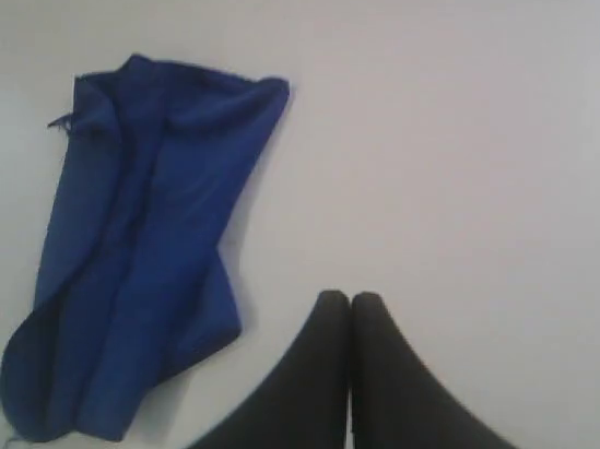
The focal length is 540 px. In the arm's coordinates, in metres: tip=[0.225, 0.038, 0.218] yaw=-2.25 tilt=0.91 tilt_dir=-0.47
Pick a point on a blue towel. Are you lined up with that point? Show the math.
Blue towel: pixel (137, 247)
Going straight down, the gripper lands at: (433, 436)
Gap right in the picture ≈ -0.203 m
Gap up in the picture ≈ 0.125 m
Picture right, in the arm's axes = (cos(yaw), sin(yaw)) = (cos(-2.25), sin(-2.25)) = (-0.628, -0.778)
Picture up, in the arm's axes = (-sin(yaw), cos(yaw)) = (0.778, -0.628)
Move = gap right × picture right + gap up × picture up = -0.203 × (-0.628, -0.778) + 0.125 × (0.778, -0.628) = (0.225, 0.079) m
Target = tip + move = (0.225, 0.038) + (0.225, 0.079) = (0.450, 0.117) m
Length of the move = √(0.225² + 0.079²) = 0.238 m
Lined up (within 0.02 m)? 0.238 ≥ 0.02, so no
